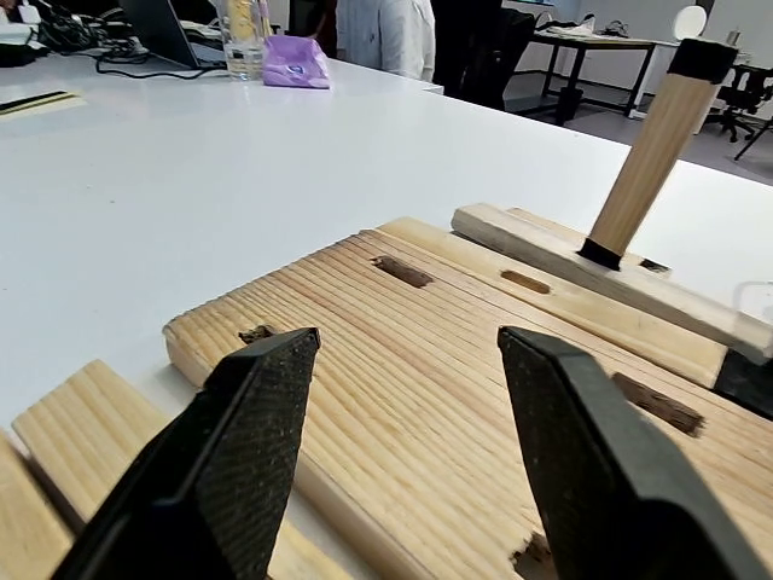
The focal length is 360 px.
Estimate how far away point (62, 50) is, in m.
0.819
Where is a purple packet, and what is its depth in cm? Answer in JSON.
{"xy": [294, 59], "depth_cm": 67.1}
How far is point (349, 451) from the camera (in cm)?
13.2
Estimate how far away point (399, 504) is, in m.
0.119
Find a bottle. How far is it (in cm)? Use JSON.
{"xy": [243, 27], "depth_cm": 65.5}
